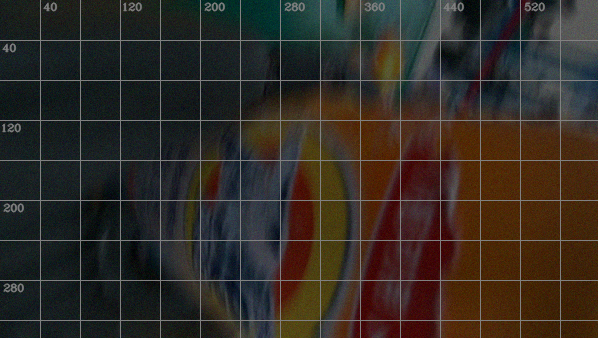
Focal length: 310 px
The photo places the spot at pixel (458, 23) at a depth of 83.5 centimeters.
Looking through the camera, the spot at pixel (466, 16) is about 83.7 centimeters away.
